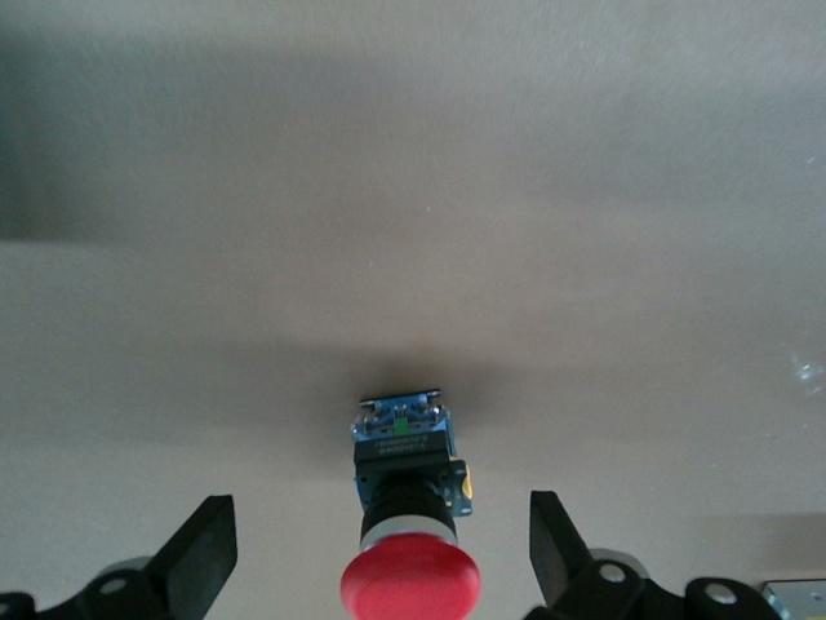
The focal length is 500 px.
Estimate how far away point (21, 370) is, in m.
0.183
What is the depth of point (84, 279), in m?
0.168
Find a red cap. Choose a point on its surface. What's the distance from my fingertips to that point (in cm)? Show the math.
Where the fingertips would meet: pixel (385, 504), depth ≈ 16.4 cm
Red cap: pixel (414, 575), depth ≈ 13.1 cm
Ahead = object depth − fingertip depth = 13.1 − 16.4 = -3.3 cm
Right of the fingertips ≈ 1.0 cm
Down from the fingertips ≈ 0.6 cm
Straight-line distance = √(ahead² + right² + down²) = √((-3.3)² + 1.0² + 0.6²) = 3.5 cm
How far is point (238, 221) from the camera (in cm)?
16.2
